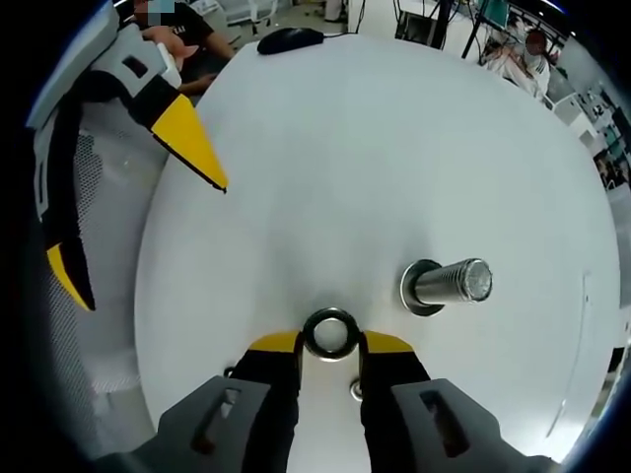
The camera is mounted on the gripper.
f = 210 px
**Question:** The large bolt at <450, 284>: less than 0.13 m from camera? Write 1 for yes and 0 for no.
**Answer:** 1

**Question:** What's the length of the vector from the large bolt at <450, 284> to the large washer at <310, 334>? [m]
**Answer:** 0.083

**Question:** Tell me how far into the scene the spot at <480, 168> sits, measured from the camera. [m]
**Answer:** 0.148

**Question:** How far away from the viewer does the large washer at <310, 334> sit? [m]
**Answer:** 0.117

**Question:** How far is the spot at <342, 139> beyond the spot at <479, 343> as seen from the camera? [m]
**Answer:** 0.048

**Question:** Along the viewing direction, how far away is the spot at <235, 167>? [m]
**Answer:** 0.157

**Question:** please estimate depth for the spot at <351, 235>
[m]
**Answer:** 0.137

